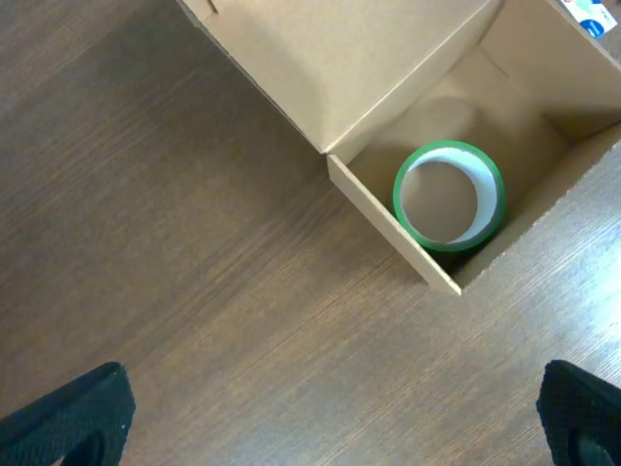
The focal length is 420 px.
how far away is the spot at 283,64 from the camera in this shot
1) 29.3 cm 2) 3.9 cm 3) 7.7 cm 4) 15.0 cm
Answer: 1
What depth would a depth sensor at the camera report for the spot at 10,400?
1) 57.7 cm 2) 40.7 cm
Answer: 2
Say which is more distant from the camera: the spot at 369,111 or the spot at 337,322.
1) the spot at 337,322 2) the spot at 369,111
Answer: 1
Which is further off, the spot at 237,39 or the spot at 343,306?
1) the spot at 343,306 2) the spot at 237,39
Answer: 1
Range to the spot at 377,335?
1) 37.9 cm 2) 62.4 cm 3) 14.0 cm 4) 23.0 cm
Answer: 1
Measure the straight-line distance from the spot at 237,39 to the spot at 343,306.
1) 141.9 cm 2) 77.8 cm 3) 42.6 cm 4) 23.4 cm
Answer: 4
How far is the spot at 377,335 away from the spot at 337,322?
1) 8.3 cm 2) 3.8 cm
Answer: 2
